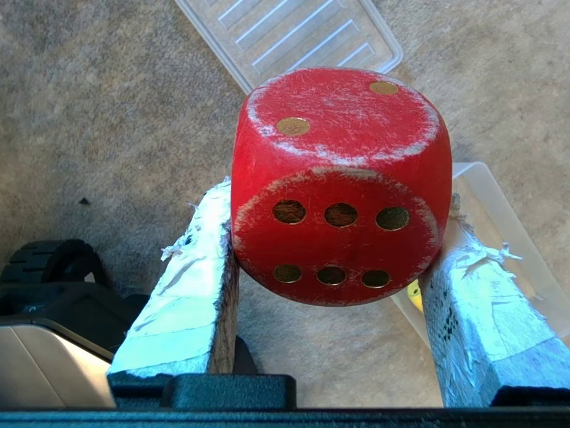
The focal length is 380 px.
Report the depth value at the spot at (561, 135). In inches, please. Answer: 19.0 in.
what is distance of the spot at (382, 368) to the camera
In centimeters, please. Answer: 58.2 cm.
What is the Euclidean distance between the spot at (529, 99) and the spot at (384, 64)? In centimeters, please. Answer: 19.1 cm.
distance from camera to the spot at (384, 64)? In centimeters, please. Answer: 45.8 cm.
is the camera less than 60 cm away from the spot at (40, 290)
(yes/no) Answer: Yes.
